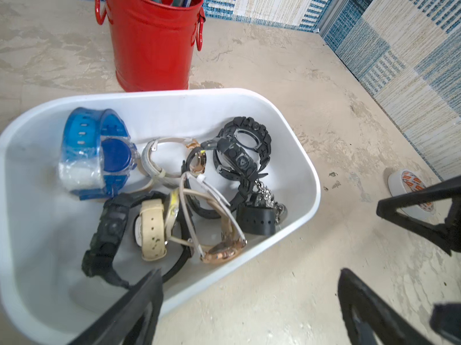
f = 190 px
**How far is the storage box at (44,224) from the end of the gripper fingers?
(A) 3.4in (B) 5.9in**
B

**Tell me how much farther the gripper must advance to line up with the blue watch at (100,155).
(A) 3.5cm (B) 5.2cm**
B

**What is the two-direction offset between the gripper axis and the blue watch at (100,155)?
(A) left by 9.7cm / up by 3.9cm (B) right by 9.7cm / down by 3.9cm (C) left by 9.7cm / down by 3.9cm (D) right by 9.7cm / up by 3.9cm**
A

